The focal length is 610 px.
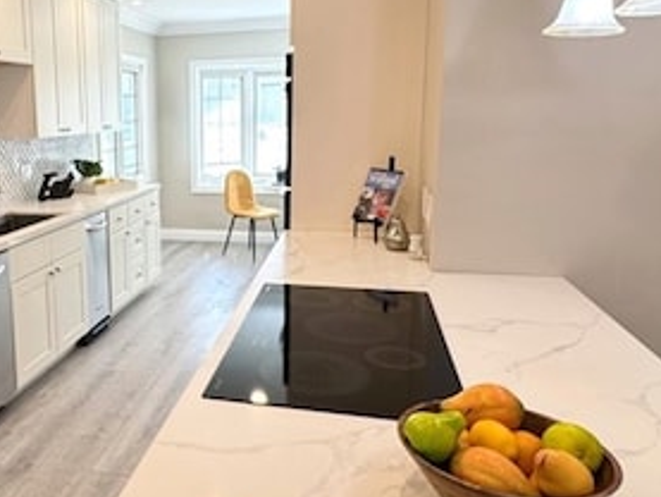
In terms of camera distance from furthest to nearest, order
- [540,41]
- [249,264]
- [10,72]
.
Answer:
[249,264] → [10,72] → [540,41]

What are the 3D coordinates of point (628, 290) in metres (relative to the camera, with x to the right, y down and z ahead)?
(0.95, 0.13, 2.40)

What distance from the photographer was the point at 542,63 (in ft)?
7.41

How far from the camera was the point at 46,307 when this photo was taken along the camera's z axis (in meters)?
3.18

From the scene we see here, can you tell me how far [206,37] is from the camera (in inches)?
255

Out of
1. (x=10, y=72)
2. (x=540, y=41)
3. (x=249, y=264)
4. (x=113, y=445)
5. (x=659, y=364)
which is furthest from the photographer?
(x=249, y=264)

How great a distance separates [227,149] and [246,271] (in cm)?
179

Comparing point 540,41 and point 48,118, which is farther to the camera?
point 48,118

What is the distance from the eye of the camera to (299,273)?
2.26 metres

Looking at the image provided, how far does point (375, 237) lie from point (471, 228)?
61 centimetres

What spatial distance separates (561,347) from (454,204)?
76 centimetres

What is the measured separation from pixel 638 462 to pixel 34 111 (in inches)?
137

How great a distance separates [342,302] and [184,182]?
17.2ft

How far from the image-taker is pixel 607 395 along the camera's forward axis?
1.47 meters

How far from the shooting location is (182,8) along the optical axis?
547 cm

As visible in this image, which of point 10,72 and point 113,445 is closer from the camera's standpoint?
point 113,445

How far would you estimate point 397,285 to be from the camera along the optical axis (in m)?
2.19

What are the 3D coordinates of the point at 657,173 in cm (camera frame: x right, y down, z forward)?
(101, -26, 232)

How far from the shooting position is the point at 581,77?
226 centimetres

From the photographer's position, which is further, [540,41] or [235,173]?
[235,173]

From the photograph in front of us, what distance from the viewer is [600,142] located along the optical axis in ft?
7.54

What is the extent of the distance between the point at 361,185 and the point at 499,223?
32.0 inches

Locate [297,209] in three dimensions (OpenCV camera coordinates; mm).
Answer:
(-200, -205, 3091)
